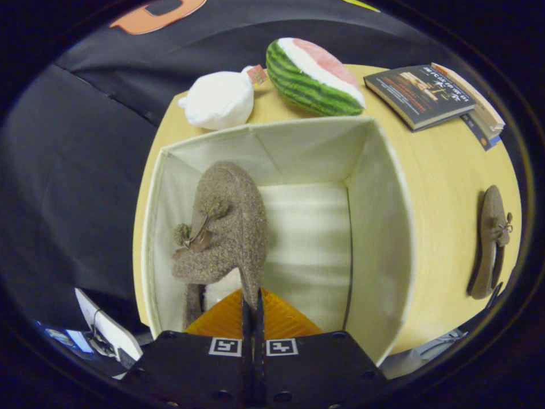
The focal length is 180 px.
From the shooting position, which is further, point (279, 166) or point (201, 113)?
point (201, 113)

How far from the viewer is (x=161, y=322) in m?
0.115

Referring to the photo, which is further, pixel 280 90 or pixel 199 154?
pixel 280 90

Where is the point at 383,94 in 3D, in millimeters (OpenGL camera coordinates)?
(236, 261, -258)

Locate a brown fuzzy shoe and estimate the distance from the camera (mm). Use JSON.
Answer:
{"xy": [226, 228], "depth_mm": 131}

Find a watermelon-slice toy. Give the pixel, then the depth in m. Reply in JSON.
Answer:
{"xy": [315, 76], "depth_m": 0.206}

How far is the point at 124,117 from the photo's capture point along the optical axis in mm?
526

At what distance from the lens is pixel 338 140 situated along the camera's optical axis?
0.467 feet

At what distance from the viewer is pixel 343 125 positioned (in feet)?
0.391

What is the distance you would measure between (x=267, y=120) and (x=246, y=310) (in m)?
0.371

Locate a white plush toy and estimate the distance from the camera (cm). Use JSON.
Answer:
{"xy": [220, 101], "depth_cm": 26.3}

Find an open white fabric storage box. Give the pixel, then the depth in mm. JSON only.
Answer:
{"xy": [381, 188], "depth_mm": 125}

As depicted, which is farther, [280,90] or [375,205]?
[280,90]

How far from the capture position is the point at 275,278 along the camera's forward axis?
0.234 m

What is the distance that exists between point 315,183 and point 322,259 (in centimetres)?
12.3

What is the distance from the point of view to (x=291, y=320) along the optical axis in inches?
3.37

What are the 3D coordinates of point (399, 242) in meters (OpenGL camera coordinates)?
(0.083, -0.027, -0.096)

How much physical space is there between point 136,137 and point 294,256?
34.55 inches

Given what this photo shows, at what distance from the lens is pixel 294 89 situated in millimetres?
245

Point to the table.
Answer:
[450, 171]

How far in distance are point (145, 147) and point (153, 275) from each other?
2.766 ft

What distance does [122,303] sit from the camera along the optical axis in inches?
22.58
